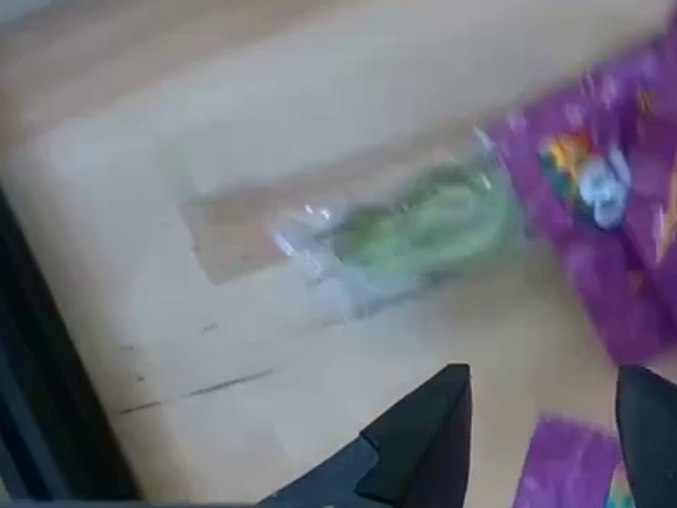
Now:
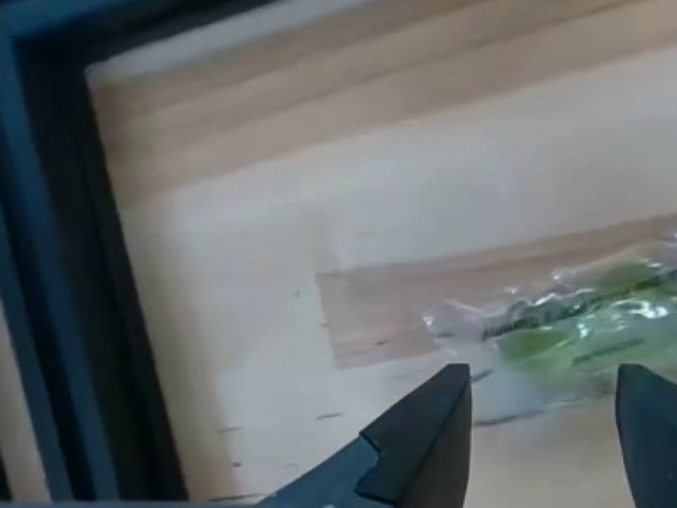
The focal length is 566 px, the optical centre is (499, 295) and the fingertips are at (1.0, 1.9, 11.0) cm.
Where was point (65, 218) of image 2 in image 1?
out of view
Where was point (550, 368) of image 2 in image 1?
[381, 264]
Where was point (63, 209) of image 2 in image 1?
out of view
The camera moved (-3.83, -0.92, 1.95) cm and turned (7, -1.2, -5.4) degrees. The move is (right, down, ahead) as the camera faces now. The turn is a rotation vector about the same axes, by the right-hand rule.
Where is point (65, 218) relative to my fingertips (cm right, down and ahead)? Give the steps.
Same point in image 1: out of view, so can't triangulate
Estimated depth ≈ 13.5 cm
Right of the camera ≈ -10.5 cm
Down from the camera ≈ -1.9 cm
From the fingertips = (right, down, depth) − fingertips = (-10.5, -1.9, 13.5) − (1.0, 1.9, 11.0) = (-11.5, -3.8, 2.5) cm
Would the fingertips close on that exact spot? no
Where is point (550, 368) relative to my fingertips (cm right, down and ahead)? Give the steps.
Same point in image 1: (381, 264)
Lens distortion: small
Corrected for the turn = (381, 264) rotated by (-7, 1.2, 5.4) degrees = (394, 323)
Disparity in x = 394 − 550 = -156 px
Pixels from centre = 394 − 499 = -105 px
Depth = (focal length × move right − pixels from centre × move ahead) ÷ disparity = (566 × (-3.83) − (-105) × 1.95) ÷ (-156) = (-2167.78 − (-204.75)) ÷ (-156) = -1963.03 ÷ (-156) = 12.6 cm
Right of the camera = (x − centre x) × depth ÷ focal length = (550 − 499) × 12.6 ÷ 566 = 1.1 cm
Down from the camera = (y − centre y) × depth ÷ focal length = (368 − 295) × 12.6 ÷ 566 = 1.6 cm
From the fingertips = (right, down, depth) − fingertips = (1.1, 1.6, 12.6) − (1.0, 1.9, 11.0) = (0.1, -0.3, 1.6) cm
Would the fingertips close on that exact spot? no
